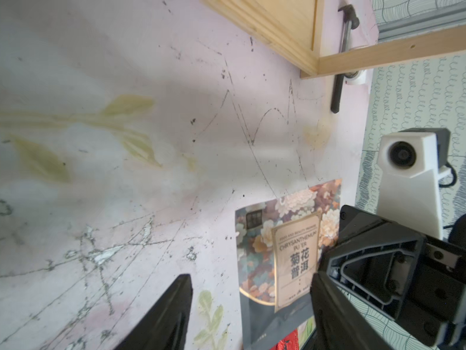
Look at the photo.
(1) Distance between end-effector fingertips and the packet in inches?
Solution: About 1.3 inches straight-line.
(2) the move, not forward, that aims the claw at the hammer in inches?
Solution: Adjust 6.7 inches to the right and 6.2 inches up.
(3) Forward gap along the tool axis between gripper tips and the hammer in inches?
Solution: About 14.0 inches, forward only.
